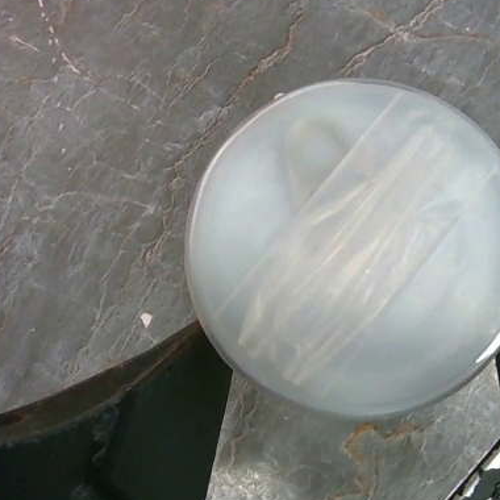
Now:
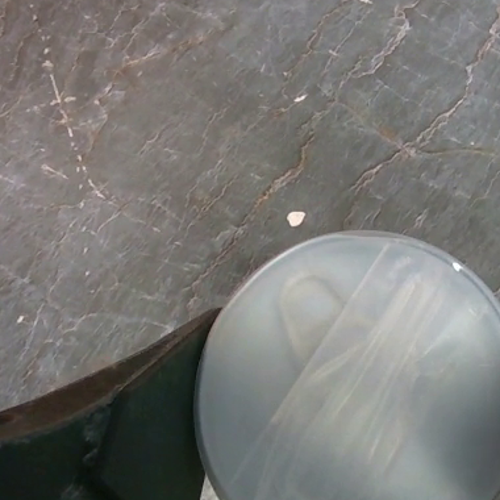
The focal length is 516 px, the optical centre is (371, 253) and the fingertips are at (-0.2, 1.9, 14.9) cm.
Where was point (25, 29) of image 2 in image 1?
out of view
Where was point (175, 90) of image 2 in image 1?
out of view
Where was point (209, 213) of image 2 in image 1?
[192, 92]
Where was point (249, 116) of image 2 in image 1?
out of view
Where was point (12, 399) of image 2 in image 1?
out of view
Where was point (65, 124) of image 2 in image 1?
out of view
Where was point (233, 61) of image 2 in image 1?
out of view
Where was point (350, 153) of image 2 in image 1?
[340, 34]
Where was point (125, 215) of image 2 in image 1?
[103, 91]
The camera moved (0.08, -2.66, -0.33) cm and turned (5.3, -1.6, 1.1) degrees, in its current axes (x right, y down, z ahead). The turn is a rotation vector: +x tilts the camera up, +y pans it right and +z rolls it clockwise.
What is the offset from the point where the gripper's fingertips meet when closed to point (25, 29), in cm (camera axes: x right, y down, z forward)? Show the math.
In image 1: out of view, so can't triangulate
Estimated depth: about 22.6 cm
Right of the camera: about -15.4 cm
Down from the camera: about -10.0 cm
Offset = (right, down, depth) - fingertips = (-15.4, -10.0, 22.6) - (-0.2, 1.9, 14.9) = (-15.2, -11.9, 7.7) cm
Between the fingers? no
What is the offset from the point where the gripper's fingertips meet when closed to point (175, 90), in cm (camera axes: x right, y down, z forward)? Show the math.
In image 1: out of view, so can't triangulate
Estimated depth: about 22.2 cm
Right of the camera = (x - centre x) * depth / focal length = (175 - 371) * 22.2 / 516 = -8.4 cm
Down from the camera = (y - centre y) * depth / focal length = (90 - 253) * 22.2 / 516 = -7.0 cm
Offset = (right, down, depth) - fingertips = (-8.4, -7.0, 22.2) - (-0.2, 1.9, 14.9) = (-8.2, -8.9, 7.3) cm
Between the fingers? no
